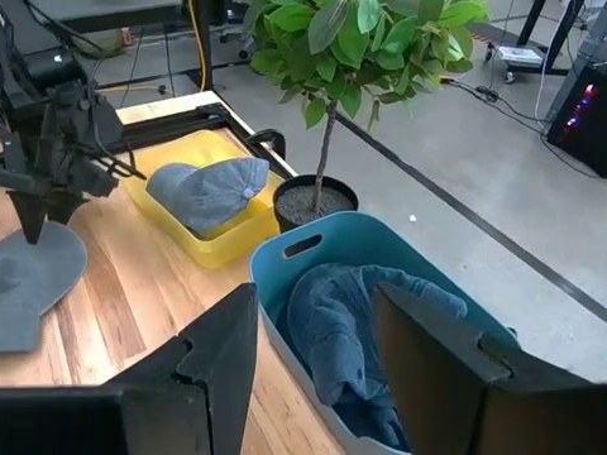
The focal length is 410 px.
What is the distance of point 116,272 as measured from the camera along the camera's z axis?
584 millimetres

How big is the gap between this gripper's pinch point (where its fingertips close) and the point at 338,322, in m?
0.305

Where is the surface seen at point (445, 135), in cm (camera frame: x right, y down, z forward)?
(92.5, -59.9, 273.8)

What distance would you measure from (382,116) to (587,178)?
4.193ft

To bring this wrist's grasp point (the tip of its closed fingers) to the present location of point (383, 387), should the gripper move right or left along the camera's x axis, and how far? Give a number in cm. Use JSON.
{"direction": "right", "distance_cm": 7.2}

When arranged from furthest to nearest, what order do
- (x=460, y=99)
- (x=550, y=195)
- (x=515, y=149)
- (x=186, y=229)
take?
(x=460, y=99) → (x=515, y=149) → (x=550, y=195) → (x=186, y=229)

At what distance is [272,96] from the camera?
3.003 metres

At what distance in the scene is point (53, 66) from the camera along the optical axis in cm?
49.8

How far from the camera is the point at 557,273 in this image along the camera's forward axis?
185.1cm

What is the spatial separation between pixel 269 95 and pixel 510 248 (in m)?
1.931

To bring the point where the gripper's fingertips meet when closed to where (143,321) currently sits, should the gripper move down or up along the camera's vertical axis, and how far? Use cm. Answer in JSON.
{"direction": "down", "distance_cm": 10.4}

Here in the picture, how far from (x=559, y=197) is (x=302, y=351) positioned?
7.675 feet

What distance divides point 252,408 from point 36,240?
0.379 meters

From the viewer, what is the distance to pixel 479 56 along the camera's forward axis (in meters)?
3.794

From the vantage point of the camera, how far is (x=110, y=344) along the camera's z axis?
1.633 feet

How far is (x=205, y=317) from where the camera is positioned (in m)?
0.082

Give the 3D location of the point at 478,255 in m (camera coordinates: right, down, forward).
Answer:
(0.790, 0.129, 1.902)

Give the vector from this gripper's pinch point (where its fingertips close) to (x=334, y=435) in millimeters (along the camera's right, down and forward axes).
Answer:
(27, 204, 331)

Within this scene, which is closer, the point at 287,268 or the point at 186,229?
the point at 287,268

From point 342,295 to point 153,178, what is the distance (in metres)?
0.366

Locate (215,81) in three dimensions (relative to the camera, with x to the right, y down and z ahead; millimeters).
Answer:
(-675, -1116, 3121)

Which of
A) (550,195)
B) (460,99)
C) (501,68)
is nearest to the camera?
(550,195)

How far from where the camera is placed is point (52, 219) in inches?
23.46

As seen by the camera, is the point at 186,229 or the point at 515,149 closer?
the point at 186,229

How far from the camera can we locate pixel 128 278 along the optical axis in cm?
57.8

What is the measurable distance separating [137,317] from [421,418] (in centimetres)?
51.8
